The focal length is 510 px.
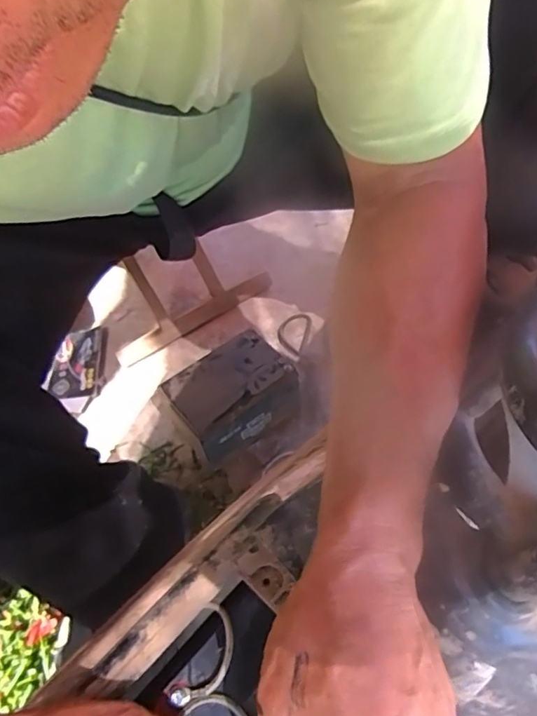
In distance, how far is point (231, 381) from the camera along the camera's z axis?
0.646m

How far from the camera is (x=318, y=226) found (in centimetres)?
99.2

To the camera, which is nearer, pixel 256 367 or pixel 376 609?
pixel 376 609

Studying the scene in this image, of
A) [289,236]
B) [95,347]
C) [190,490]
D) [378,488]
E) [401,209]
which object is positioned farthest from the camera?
[289,236]

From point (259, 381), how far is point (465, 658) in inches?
16.71

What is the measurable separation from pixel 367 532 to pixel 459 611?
0.240 ft

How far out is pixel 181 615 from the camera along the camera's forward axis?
287 millimetres

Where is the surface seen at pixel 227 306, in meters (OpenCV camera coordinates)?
(-0.065, -0.082, 0.852)

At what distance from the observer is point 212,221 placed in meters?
0.601

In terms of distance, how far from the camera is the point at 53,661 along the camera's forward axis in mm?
522

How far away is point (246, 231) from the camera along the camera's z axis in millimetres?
956

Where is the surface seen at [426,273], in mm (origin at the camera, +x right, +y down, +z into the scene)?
(87, -46, 279)

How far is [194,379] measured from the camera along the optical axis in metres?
0.648

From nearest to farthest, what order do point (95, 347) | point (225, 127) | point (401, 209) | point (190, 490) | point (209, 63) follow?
point (209, 63) → point (401, 209) → point (225, 127) → point (190, 490) → point (95, 347)

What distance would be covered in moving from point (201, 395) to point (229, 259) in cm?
35.6

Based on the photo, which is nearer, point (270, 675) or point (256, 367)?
point (270, 675)

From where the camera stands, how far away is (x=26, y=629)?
541mm

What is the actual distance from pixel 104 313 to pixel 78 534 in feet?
1.797

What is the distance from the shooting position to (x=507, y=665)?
239mm

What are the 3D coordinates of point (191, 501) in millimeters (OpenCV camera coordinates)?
(-97, 183, 633)

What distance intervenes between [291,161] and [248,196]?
6.3 centimetres

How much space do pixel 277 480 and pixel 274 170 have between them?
40.2 cm

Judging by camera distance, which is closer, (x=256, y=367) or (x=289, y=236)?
(x=256, y=367)
